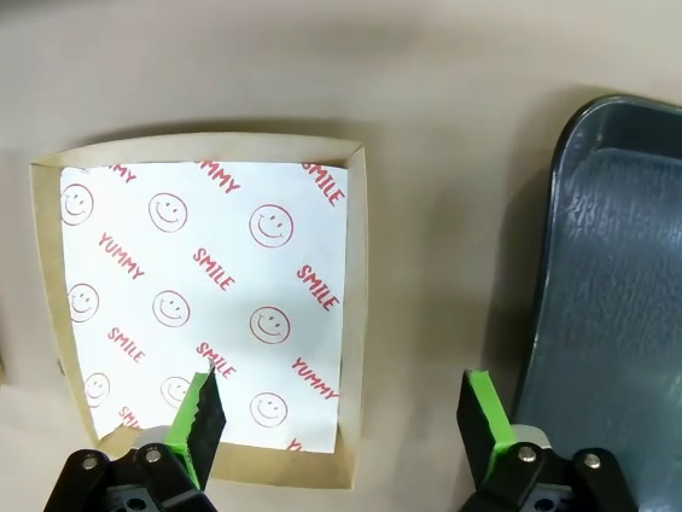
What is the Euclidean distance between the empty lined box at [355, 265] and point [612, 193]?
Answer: I'd say 11.1 centimeters.
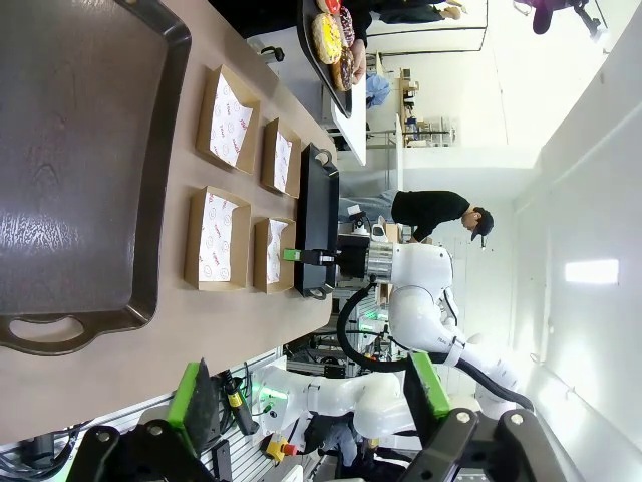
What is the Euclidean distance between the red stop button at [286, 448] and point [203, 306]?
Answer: I'd say 75.2 centimeters.
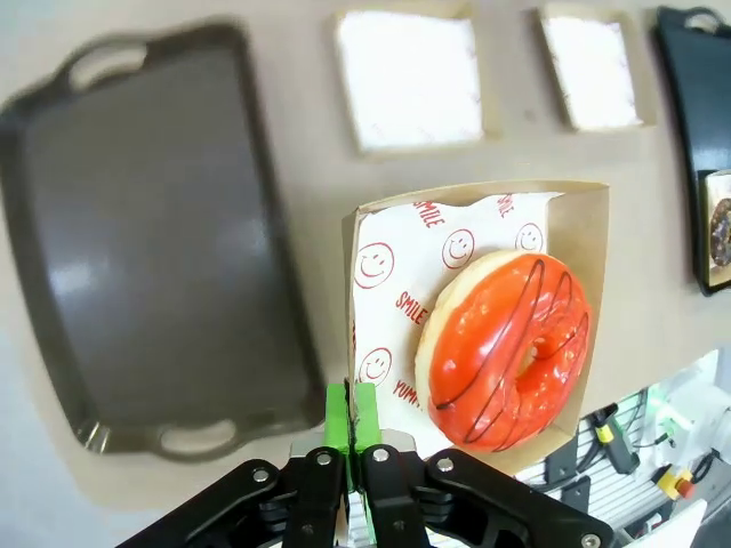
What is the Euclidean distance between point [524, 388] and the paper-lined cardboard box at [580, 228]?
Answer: I'd say 7.8 centimeters.
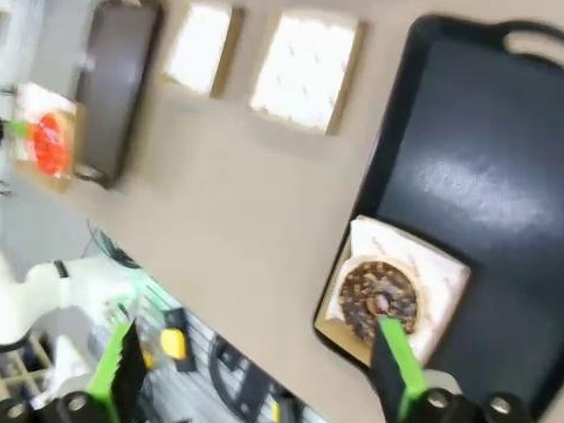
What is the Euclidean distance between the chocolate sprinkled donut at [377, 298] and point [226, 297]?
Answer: I'd say 26.2 centimeters.
